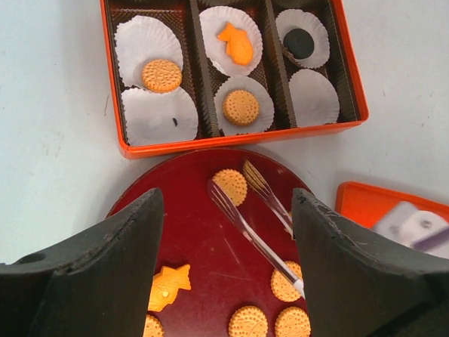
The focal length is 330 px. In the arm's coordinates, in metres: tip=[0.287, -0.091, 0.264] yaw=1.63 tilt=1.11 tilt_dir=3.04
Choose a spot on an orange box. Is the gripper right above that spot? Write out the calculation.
Orange box: pixel (233, 142)
Spot straight below the gripper: (163, 212)
Gap right in the picture ~ 0.073 m
Gap up in the picture ~ 0.081 m
Picture right, in the arm's axes = (cos(yaw), sin(yaw)) = (cos(1.63), sin(1.63)) = (-0.059, 0.998)
Picture up, in the arm's axes = (-sin(yaw), cos(yaw)) = (-0.998, -0.059)
Move = gap right * picture right + gap up * picture up = 0.073 * (-0.059, 0.998) + 0.081 * (-0.998, -0.059) = (-0.085, 0.068) m
Goal = tip + move = (0.287, -0.091) + (-0.085, 0.068) = (0.202, -0.023) m
Distance to move = sqrt((-0.085)**2 + 0.068**2) = 0.109 m
Lined up (within 0.02 m)? 0.109 >= 0.02, so no
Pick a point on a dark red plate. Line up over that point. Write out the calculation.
Dark red plate: pixel (203, 239)
Spot straight below the gripper: (163, 212)
Gap right in the picture ~ 0.048 m
Gap up in the picture ~ -0.031 m
Picture right, in the arm's axes = (cos(yaw), sin(yaw)) = (cos(1.63), sin(1.63)) = (-0.059, 0.998)
Picture up, in the arm's axes = (-sin(yaw), cos(yaw)) = (-0.998, -0.059)
Move = gap right * picture right + gap up * picture up = 0.048 * (-0.059, 0.998) + (-0.031) * (-0.998, -0.059) = (0.028, 0.050) m
Goal = tip + move = (0.287, -0.091) + (0.028, 0.050) = (0.315, -0.041) m
Distance to move = sqrt(0.028**2 + 0.050**2) = 0.057 m
Lined up before moving (within 0.02 m)? 0.057 >= 0.02, so no
